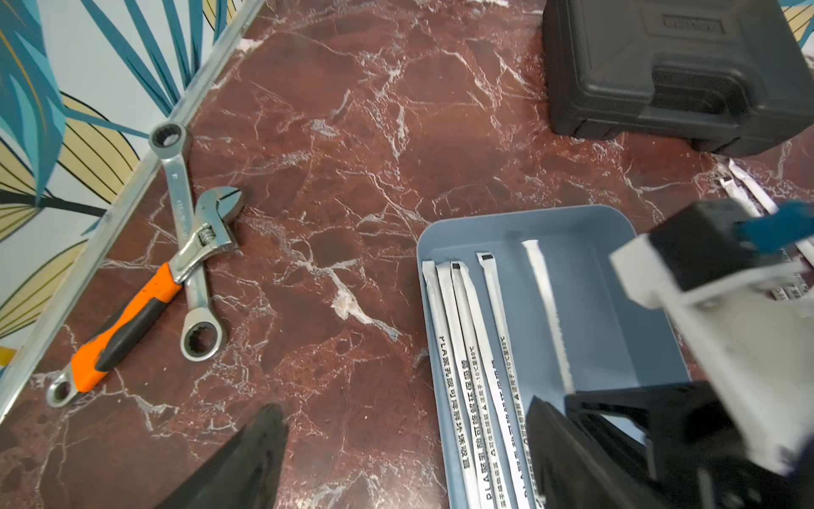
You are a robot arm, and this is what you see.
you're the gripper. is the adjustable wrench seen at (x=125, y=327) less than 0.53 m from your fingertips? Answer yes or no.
Yes

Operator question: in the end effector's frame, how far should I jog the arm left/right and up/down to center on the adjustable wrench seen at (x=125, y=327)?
Left: 0.223 m, down: 0.064 m

